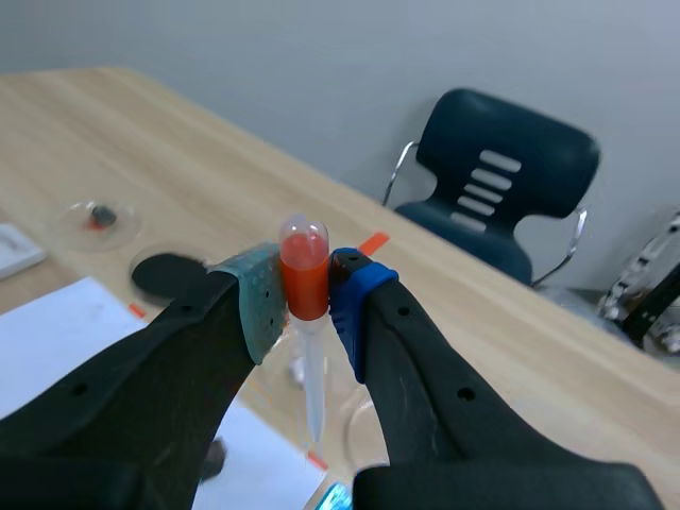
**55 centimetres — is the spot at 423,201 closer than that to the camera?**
No.

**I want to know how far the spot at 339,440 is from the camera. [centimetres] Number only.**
35.0

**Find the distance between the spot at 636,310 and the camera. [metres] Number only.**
1.625

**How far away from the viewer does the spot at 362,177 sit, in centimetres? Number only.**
134.5

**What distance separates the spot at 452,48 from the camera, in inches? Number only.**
42.5

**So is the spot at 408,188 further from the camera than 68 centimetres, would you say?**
Yes.

